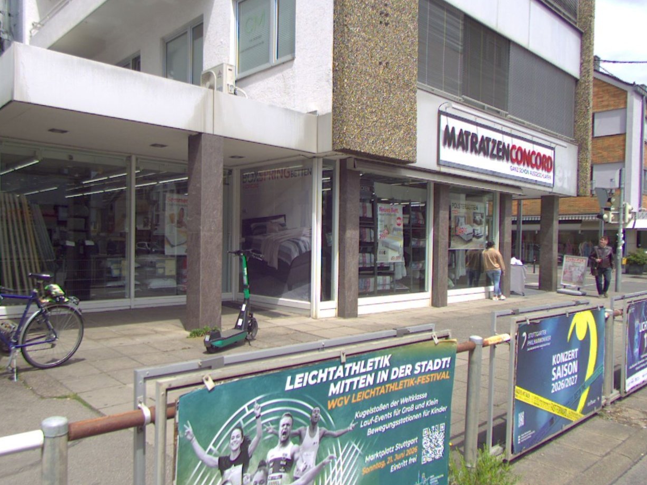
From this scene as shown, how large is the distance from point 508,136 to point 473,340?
7.13m

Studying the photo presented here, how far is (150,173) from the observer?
11.7 metres

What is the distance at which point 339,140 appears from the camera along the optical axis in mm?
8898

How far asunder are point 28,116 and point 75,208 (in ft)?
36.4

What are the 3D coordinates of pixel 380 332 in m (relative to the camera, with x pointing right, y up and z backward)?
(0.87, -1.36, -8.39)

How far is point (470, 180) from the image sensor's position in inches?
496

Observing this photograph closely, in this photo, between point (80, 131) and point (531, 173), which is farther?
point (531, 173)

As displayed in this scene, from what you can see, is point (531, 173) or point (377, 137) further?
point (531, 173)

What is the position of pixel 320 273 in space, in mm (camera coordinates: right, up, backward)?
(-78, -661, -11593)

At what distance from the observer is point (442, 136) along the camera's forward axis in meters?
11.5

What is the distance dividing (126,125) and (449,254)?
311 inches

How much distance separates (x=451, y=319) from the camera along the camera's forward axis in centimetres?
1008

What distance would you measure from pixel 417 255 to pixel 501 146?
3.25m

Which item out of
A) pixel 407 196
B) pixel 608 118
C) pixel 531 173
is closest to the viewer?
pixel 407 196

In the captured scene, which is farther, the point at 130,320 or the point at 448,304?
the point at 448,304

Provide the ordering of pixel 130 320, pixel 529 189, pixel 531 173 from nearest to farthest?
pixel 130 320 → pixel 531 173 → pixel 529 189

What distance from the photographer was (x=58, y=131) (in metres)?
7.40

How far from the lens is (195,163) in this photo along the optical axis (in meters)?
7.56

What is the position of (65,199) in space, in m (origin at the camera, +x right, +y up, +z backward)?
(-8.71, 1.41, -16.69)

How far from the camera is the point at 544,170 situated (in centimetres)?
1532

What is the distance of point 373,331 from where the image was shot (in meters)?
8.54

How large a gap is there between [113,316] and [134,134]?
9.60ft

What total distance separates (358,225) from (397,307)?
6.18 feet
